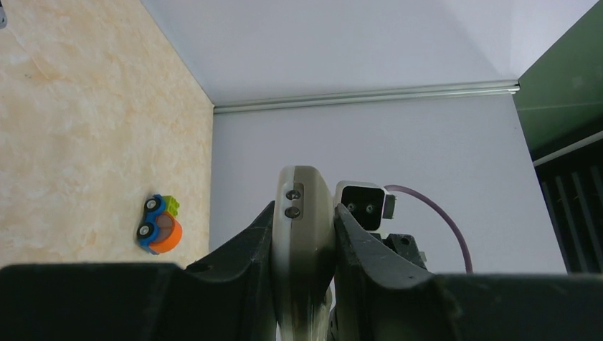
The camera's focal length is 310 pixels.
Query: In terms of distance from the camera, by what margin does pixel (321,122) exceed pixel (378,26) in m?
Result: I'd say 0.269 metres.
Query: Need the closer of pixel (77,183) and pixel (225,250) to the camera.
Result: I'd say pixel (225,250).
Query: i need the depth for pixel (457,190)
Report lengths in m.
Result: 0.877 metres or so.
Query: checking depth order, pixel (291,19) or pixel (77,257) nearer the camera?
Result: I'd say pixel (77,257).
